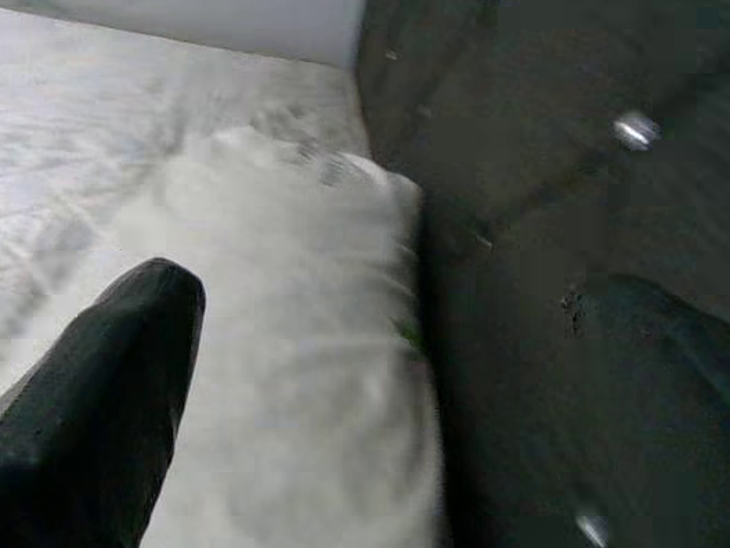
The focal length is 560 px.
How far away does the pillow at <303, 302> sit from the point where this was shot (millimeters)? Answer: 411 mm
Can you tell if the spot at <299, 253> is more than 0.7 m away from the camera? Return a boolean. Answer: false
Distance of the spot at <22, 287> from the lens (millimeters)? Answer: 587 mm
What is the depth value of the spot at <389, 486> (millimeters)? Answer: 333 mm
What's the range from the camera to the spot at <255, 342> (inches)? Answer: 14.6 in
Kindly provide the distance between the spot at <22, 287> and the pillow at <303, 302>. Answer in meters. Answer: 0.366 m
